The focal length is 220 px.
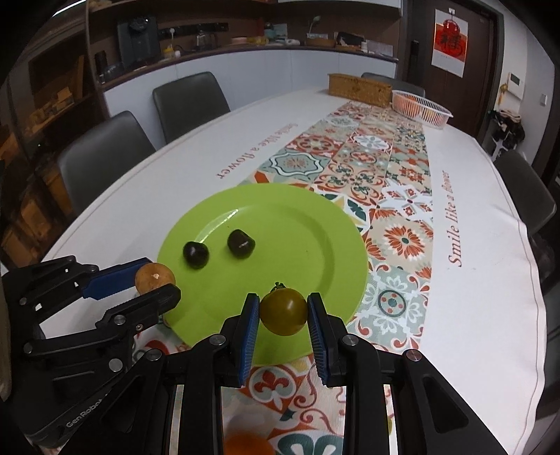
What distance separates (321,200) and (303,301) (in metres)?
0.167

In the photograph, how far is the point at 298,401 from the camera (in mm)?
138

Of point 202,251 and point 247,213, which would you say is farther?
point 247,213

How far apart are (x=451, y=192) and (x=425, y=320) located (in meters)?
0.282

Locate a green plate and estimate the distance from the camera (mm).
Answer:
(315, 224), 244 mm

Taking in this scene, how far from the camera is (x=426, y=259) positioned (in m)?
0.221

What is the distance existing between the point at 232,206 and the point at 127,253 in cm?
16.1

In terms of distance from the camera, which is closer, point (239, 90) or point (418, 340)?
point (418, 340)

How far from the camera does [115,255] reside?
23.6 centimetres

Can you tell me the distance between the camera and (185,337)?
154 mm

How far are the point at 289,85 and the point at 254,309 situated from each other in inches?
78.66

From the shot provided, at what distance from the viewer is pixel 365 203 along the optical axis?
285mm

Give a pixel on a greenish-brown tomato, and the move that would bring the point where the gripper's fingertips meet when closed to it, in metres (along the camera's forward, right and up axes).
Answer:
(283, 312), offset (-0.019, -0.001, -0.001)

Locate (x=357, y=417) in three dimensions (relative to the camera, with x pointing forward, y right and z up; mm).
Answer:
(42, 20, -49)

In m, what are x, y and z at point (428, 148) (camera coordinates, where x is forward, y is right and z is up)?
(0.429, 0.376, 0.239)

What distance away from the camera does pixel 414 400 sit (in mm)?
44

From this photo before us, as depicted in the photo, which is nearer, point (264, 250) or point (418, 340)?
point (418, 340)

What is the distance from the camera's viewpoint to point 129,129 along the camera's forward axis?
578 millimetres

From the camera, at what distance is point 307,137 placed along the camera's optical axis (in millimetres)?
428
